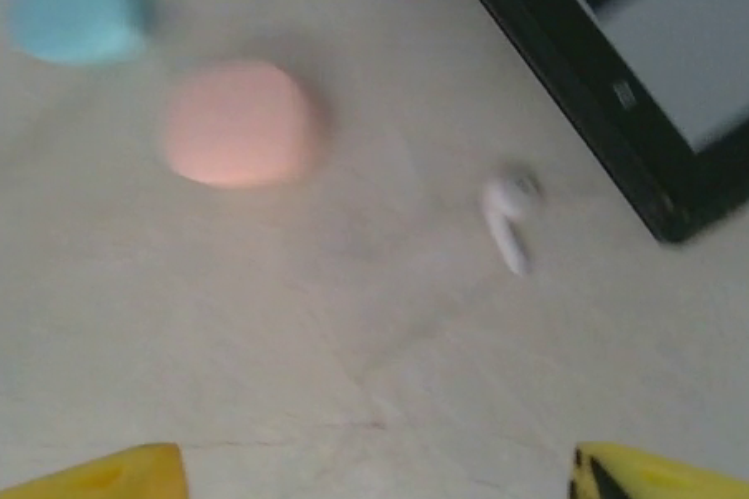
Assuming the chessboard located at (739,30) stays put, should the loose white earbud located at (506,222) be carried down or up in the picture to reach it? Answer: up
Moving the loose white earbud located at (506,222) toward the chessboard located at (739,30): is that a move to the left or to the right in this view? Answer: right
